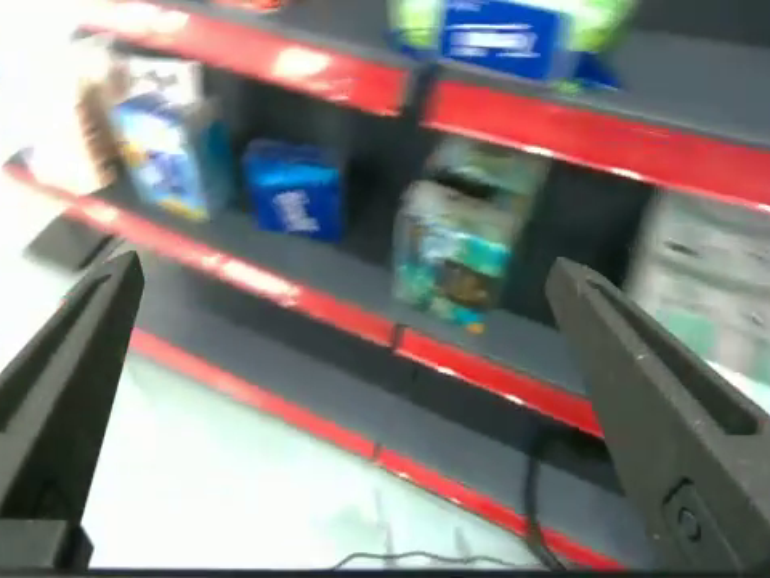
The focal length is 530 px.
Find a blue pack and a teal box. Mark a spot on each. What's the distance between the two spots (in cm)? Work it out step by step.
Blue pack: at (294, 177), depth ≈ 78.4 cm
Teal box: at (175, 146), depth ≈ 80.4 cm
Offset in the image plane ≈ 18.7 cm
Depth offset = 80.4 - 78.4 = 2.0 cm
Straight-line distance = sqrt(offset in the image plane^2 + depth offset^2) = sqrt(18.7^2 + 2.0^2) = 18.8 cm
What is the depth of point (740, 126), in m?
0.386
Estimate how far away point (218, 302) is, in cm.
124.2
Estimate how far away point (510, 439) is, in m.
1.010
